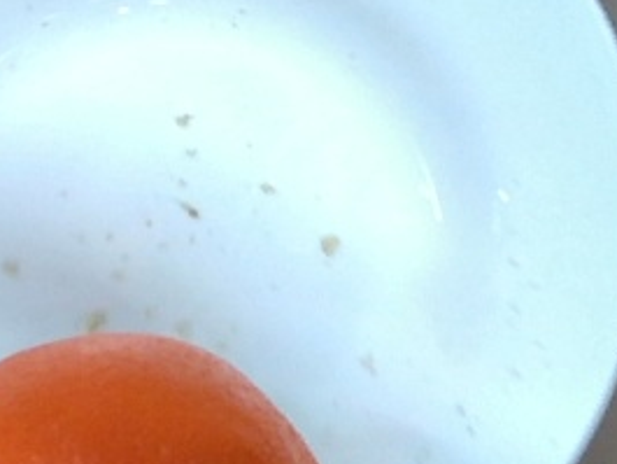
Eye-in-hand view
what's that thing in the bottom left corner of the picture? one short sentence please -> it's a smooth, rounded orange-red object, only partly in view.
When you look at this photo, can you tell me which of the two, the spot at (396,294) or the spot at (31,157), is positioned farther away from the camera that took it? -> the spot at (396,294)
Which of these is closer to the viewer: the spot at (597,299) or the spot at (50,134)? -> the spot at (50,134)
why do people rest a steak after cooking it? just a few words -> to keep the juices in
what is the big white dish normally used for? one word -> serving
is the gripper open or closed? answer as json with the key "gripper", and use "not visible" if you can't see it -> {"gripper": "not visible"}
